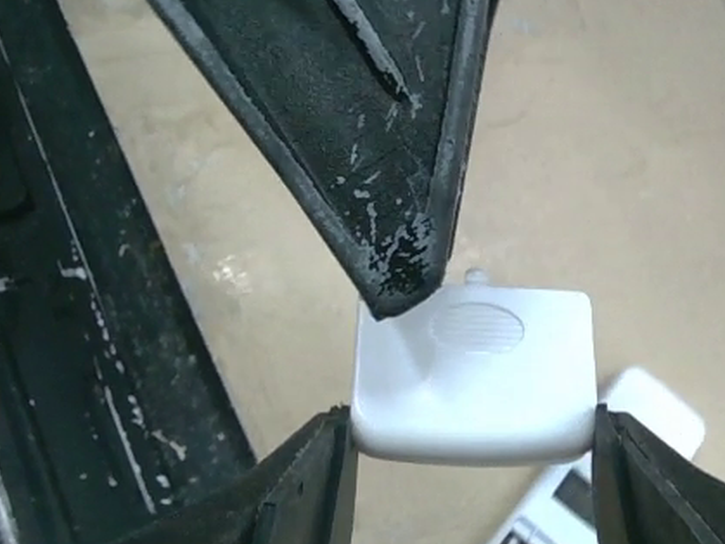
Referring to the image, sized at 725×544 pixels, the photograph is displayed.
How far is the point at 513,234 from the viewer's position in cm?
41.0

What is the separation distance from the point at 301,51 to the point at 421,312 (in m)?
0.056

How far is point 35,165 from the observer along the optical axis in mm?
408

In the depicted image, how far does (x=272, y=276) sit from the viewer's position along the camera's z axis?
39.3 centimetres

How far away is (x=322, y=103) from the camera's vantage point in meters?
0.122

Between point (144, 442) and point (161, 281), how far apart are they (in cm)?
8.0

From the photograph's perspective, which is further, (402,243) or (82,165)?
(82,165)

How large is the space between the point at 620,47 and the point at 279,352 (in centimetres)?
29.4

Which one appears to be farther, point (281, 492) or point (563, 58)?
point (563, 58)

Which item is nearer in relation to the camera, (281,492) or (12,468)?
(281,492)

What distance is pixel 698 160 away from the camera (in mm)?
440

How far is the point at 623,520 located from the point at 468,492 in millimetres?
258

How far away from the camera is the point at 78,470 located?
0.347 metres

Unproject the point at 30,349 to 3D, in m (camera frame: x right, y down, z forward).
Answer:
(-0.148, 0.035, 0.369)

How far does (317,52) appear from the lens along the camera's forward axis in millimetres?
121

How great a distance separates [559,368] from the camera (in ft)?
0.474

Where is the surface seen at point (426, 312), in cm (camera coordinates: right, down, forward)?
(1.3, 0.8, 15.0)
